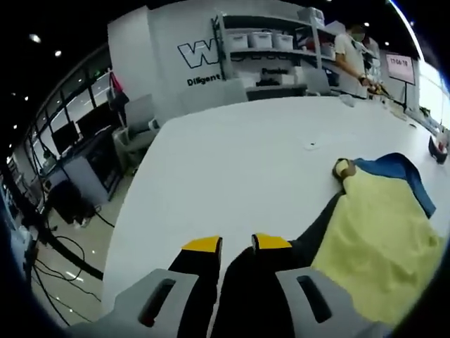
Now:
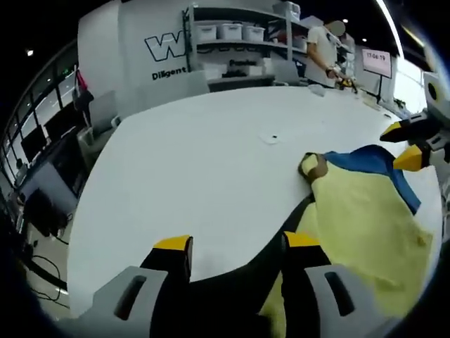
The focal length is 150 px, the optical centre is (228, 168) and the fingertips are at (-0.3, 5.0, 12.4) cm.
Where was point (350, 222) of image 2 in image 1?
[374, 219]
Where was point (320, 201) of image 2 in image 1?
[350, 201]
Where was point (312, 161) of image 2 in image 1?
[343, 164]
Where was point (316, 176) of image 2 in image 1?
[347, 177]
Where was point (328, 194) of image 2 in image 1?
[356, 195]
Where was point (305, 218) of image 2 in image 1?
[336, 213]
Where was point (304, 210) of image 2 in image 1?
[335, 206]
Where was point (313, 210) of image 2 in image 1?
[343, 207]
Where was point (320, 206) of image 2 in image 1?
[349, 205]
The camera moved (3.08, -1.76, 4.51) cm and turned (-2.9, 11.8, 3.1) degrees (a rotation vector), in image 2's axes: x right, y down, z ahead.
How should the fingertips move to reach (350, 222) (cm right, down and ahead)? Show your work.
In image 1: (374, 219)
Lens distortion: too large to triangulate
Depth ≈ 13.8 cm
Right of the camera ≈ 16.1 cm
Down from the camera ≈ 7.0 cm
Offset = (right, down, depth) − fingertips = (16.1, 7.0, 13.8) − (-0.3, 5.0, 12.4) = (16.4, 2.0, 1.4) cm
Is that point where the fingertips would close? no
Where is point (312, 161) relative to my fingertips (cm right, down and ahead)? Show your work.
In image 1: (343, 164)
Lens distortion: too large to triangulate
Depth ≈ 21.2 cm
Right of the camera ≈ 13.5 cm
Down from the camera ≈ -1.2 cm
Offset = (right, down, depth) − fingertips = (13.5, -1.2, 21.2) − (-0.3, 5.0, 12.4) = (13.8, -6.2, 8.8) cm
Is that point where the fingertips would close? no
